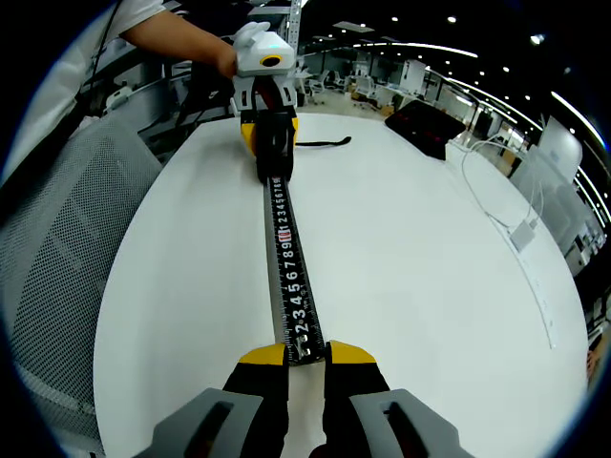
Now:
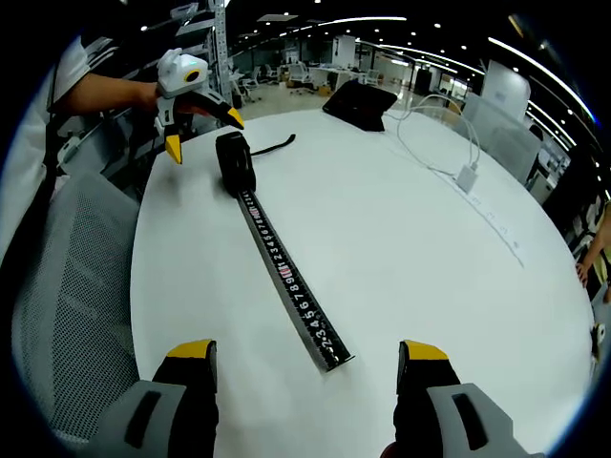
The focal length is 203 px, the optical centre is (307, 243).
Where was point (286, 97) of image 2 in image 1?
[349, 108]
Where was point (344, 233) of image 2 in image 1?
[381, 262]
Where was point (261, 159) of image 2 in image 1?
[306, 152]
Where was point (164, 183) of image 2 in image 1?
[196, 150]
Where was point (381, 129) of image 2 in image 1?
[442, 158]
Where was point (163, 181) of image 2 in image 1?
[196, 148]
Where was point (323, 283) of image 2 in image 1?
[337, 320]
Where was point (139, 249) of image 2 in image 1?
[144, 210]
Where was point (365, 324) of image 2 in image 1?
hidden
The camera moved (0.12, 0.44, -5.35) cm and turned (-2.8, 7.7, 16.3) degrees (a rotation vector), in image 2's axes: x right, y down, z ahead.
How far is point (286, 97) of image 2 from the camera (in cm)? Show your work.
Match in image 1: (349, 108)
Lens distortion: too large to triangulate
Depth ≈ 315.7 cm
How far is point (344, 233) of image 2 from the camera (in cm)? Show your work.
Match in image 1: (381, 262)
Lens distortion: small
Without the rotation = (381, 262) rotated by (2.8, -7.7, -16.3) degrees = (352, 235)
Parallax in x = 352 − 344 = 8 px, too small to triangulate
Depth ≈ 24.3 cm
